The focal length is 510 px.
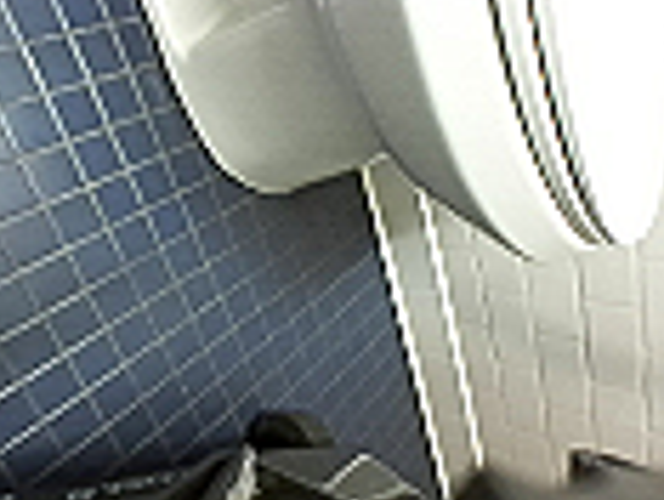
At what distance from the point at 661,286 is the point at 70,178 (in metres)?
0.762

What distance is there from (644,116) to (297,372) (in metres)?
0.578

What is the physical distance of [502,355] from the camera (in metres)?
0.928

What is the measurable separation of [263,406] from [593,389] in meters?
0.532

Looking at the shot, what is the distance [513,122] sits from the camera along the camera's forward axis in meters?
0.363

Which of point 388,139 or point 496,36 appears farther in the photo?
point 388,139

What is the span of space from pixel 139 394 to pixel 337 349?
0.375 metres

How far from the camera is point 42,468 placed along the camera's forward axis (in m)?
0.523

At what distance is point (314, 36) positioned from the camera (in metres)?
0.518

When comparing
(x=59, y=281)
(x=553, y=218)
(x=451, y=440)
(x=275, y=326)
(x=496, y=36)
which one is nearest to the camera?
(x=496, y=36)

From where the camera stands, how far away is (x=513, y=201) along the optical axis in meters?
0.414

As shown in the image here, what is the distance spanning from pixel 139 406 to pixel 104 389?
0.051 metres

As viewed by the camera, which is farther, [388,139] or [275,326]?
[275,326]

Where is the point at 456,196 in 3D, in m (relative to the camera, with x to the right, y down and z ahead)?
(0.106, -0.046, 0.442)

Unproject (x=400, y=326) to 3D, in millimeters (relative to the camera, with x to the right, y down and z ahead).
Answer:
(138, 156, 1036)

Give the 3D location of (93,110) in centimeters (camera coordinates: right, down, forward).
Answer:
(-26.9, -15.7, 56.7)

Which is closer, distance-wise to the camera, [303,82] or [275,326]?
[303,82]

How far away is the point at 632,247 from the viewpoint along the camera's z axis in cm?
71.2

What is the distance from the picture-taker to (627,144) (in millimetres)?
434

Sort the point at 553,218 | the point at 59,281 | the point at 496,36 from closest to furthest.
1. the point at 496,36
2. the point at 553,218
3. the point at 59,281

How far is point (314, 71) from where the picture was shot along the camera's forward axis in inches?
21.00

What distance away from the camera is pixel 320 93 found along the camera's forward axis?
54.8 centimetres

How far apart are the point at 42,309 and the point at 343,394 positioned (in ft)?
1.766
